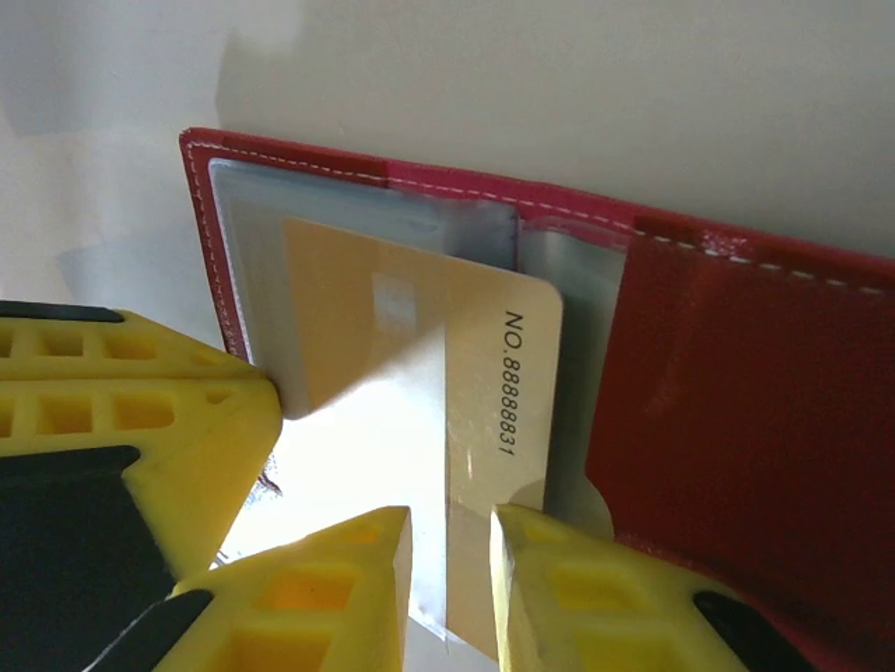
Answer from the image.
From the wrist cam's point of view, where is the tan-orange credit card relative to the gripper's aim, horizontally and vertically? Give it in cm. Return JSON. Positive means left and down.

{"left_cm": 1.3, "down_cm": -3.6}

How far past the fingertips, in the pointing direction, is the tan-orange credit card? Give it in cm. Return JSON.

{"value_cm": 1.6}

